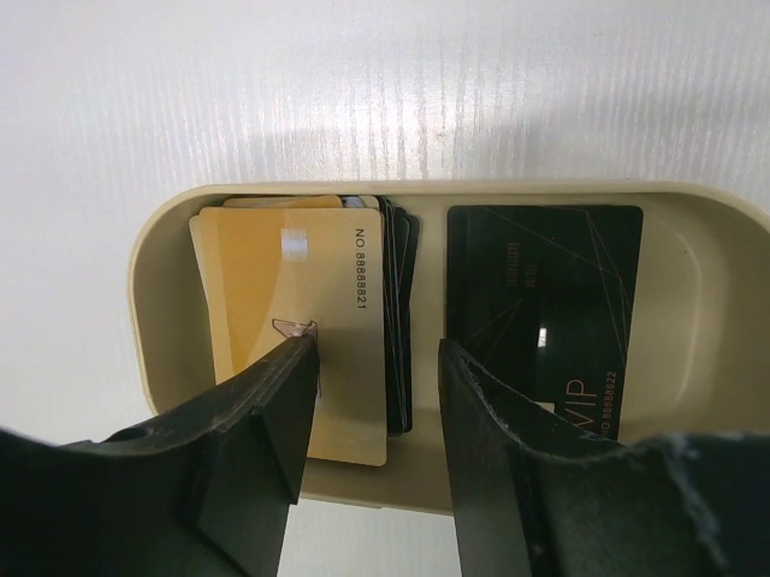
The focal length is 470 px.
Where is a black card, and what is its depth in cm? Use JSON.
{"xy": [542, 307], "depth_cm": 15.9}
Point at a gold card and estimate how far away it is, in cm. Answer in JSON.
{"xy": [290, 325], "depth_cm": 15.5}
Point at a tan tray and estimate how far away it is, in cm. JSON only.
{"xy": [710, 313], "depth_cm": 14.8}
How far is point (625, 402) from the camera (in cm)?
16.1
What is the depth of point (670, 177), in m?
0.145
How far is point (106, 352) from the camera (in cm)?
22.0
